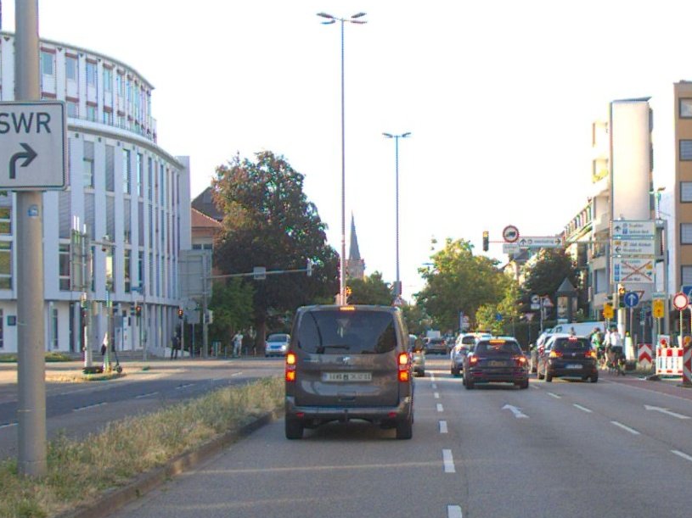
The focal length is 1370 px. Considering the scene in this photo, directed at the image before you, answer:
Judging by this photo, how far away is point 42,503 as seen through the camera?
36.0 ft

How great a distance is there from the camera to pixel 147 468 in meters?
14.1

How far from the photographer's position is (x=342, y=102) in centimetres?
5847

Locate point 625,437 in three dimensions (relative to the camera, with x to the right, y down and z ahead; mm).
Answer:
(4233, 2577, 20456)

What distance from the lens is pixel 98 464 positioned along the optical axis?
14147 millimetres

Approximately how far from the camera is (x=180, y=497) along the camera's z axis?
12.9 meters

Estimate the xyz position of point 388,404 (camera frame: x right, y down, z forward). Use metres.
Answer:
(0.59, 1.95, 19.15)

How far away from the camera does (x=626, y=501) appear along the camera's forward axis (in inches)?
494

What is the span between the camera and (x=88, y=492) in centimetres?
1174

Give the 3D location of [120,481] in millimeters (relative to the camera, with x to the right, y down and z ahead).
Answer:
(-2087, 1973, 12851)

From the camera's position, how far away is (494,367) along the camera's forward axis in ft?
123

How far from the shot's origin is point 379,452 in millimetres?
18112
